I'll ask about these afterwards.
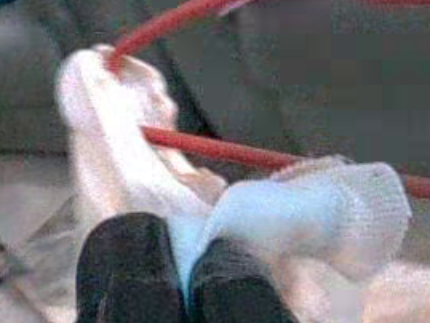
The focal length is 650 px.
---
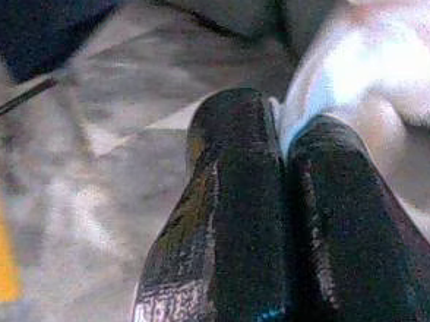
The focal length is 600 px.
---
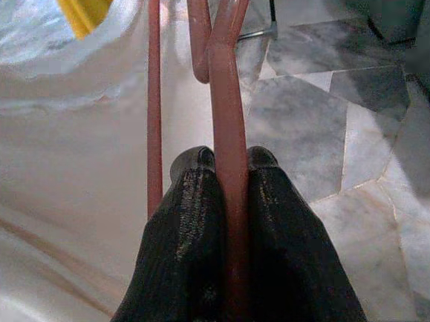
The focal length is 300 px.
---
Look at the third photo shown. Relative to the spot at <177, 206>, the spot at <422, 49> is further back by 78 cm.
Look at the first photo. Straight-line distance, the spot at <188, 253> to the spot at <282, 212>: 2 cm.
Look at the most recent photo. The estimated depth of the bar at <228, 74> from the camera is 9 cm.
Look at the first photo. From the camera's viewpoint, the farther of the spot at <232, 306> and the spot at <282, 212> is the spot at <282, 212>.
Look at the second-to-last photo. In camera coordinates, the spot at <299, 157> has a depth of 8 cm.
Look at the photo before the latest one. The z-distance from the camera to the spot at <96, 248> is 100 cm.
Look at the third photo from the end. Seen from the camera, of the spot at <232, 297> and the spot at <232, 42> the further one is the spot at <232, 42>.
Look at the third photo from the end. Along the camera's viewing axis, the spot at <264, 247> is 9 cm out.
